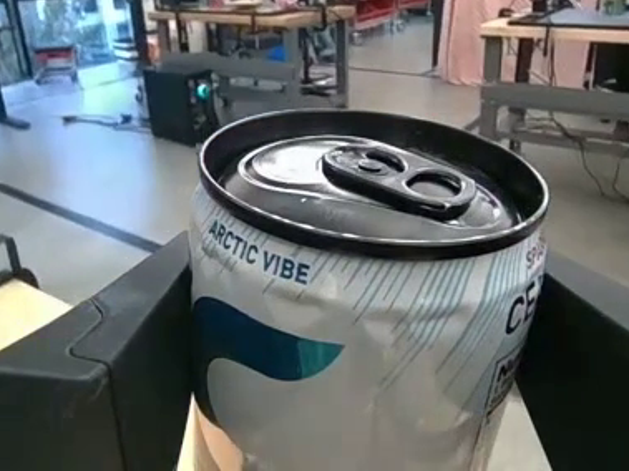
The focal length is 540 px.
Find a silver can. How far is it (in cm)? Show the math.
Position in the image: (369, 213)
Edges: (193, 290), (538, 290)
Span in the image = 538 - 193 = 345 px
Physical span ≈ 5.1 cm
Depth = focal length * physical span / span in the image = 540 * 5.1 / 345 = 8.0 cm
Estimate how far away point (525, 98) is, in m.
2.591
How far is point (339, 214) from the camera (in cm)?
7.5
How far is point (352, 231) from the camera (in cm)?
7.1
